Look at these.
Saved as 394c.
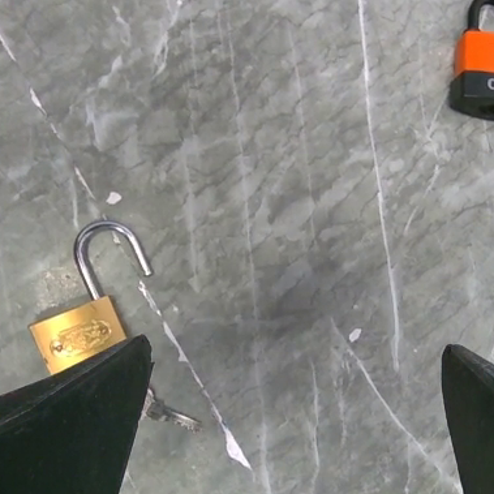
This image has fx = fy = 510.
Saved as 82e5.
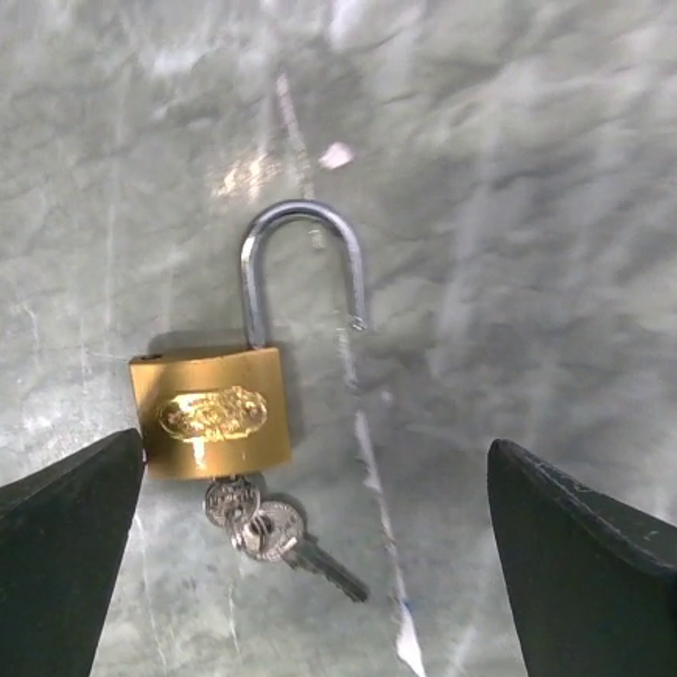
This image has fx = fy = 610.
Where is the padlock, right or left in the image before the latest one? Right.
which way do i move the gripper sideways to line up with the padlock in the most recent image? Left.
